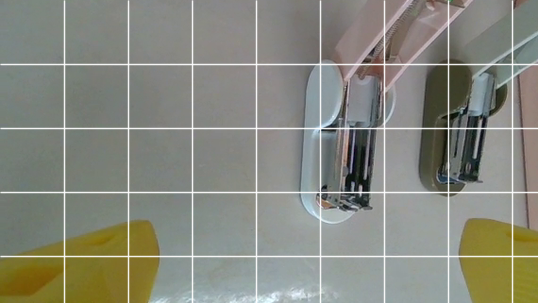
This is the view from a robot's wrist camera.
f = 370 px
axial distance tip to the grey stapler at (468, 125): 82 mm
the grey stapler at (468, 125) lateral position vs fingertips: Right by 75 mm
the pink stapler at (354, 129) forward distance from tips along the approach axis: 55 mm
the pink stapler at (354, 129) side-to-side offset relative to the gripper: Right by 18 mm
